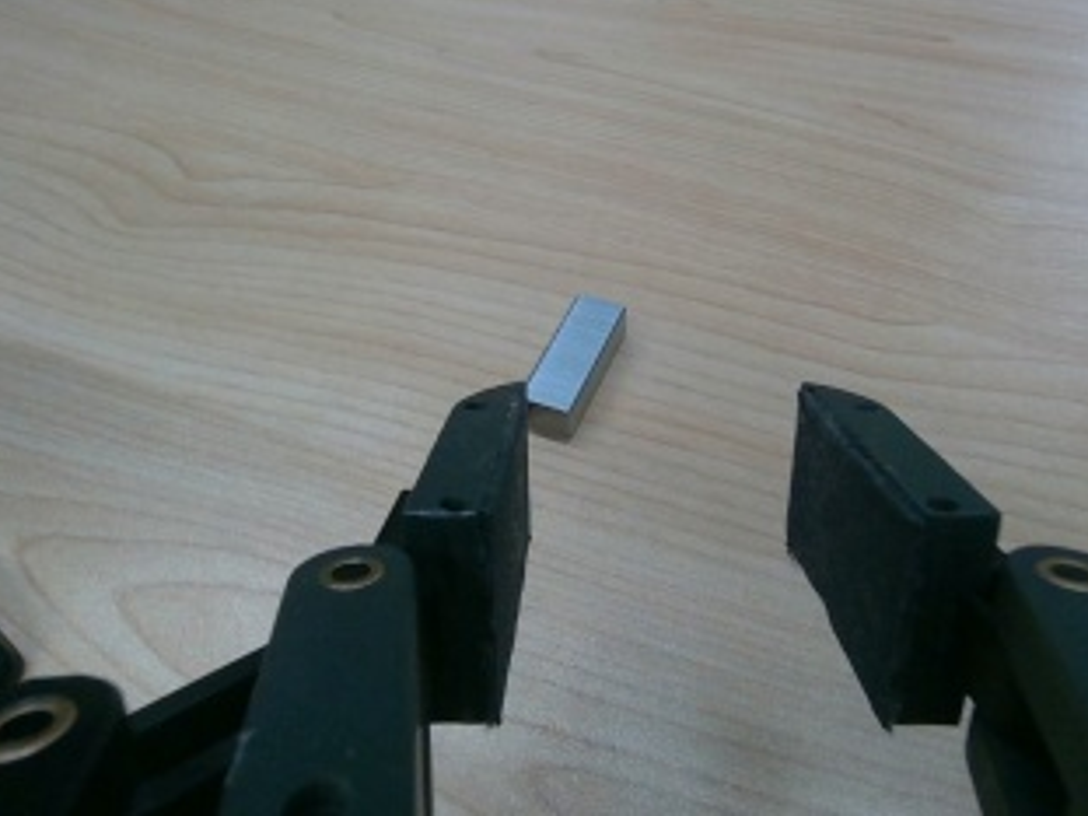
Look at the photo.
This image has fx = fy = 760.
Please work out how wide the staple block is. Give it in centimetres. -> 1.5 centimeters
